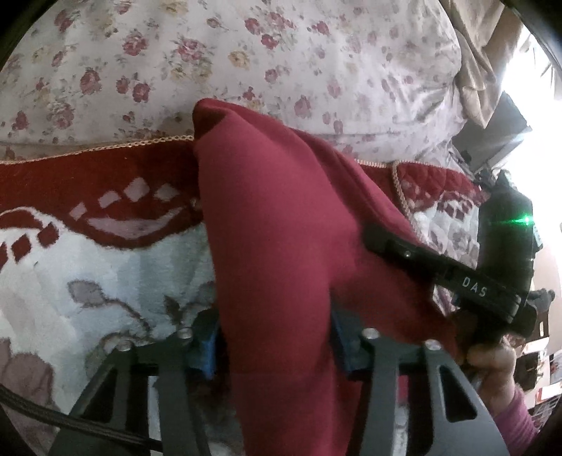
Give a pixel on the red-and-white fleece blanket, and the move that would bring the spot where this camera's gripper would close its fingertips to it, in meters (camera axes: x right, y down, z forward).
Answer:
[105, 267], offset (-0.114, -0.013, -0.021)

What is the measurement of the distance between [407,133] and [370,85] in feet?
0.495

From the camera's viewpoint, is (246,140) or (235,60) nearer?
(246,140)

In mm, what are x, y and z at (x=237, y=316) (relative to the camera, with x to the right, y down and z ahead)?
(-18, 36, 90)

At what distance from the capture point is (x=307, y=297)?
0.097m

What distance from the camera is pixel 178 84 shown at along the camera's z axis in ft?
0.547

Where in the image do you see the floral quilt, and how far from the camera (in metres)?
(246,63), 0.183 metres

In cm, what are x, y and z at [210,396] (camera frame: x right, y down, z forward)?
(-3.8, 9.1, 9.2)

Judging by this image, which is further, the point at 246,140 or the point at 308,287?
the point at 246,140

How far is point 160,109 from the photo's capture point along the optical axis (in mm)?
177

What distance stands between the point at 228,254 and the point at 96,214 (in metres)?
0.124

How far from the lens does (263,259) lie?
97 mm

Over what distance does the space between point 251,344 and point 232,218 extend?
6.0 cm

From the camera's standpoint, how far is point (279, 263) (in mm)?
98

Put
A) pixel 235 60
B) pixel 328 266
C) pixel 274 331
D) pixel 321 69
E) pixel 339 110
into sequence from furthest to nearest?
pixel 339 110, pixel 321 69, pixel 235 60, pixel 328 266, pixel 274 331

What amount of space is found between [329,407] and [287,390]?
0.027 metres

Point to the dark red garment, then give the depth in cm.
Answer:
(281, 225), 10.6 cm

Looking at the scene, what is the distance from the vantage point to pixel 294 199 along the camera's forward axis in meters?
0.119

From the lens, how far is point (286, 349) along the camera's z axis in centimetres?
8.2

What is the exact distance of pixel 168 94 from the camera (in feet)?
0.553
